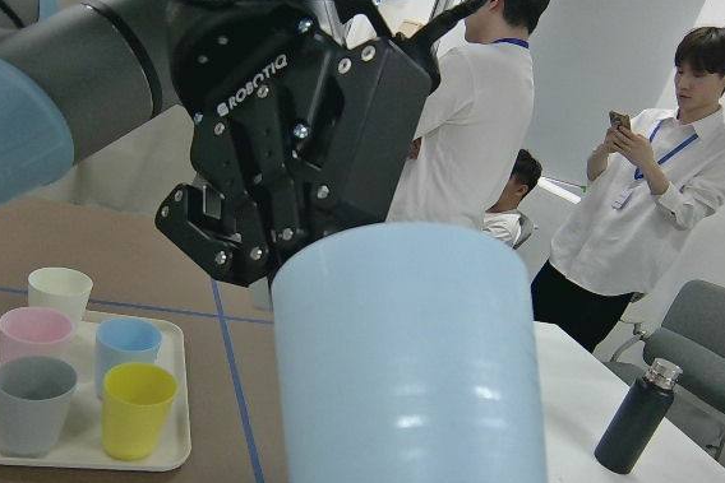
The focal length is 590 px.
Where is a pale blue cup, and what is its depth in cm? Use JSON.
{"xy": [127, 338], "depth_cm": 72.6}
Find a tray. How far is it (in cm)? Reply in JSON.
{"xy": [78, 449], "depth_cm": 62.8}
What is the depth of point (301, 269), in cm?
16.0
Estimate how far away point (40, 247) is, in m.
1.014
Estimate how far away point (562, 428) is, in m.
1.197
